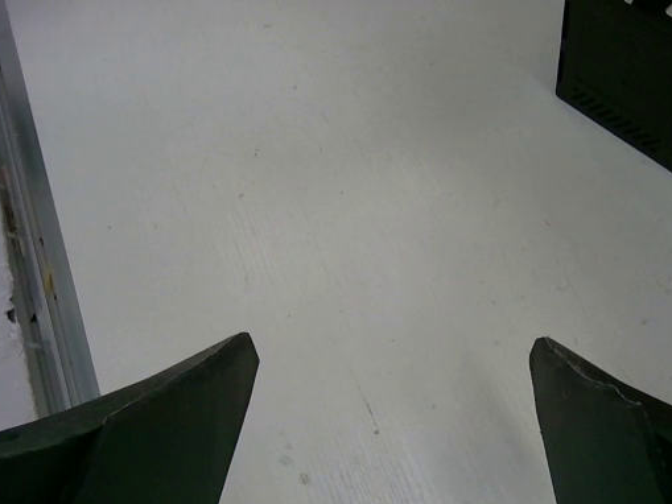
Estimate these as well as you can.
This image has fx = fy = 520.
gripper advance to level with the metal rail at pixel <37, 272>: 17.2 cm.
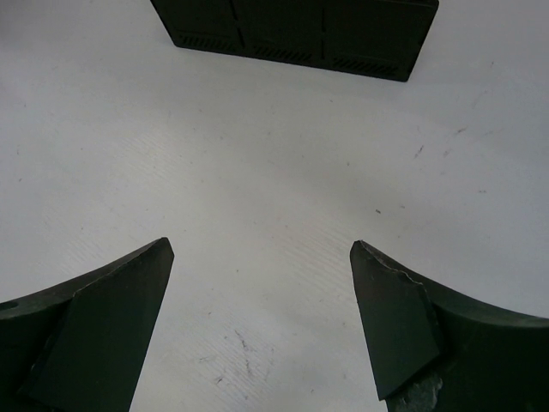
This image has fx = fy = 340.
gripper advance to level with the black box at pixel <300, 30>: 23.1 cm.
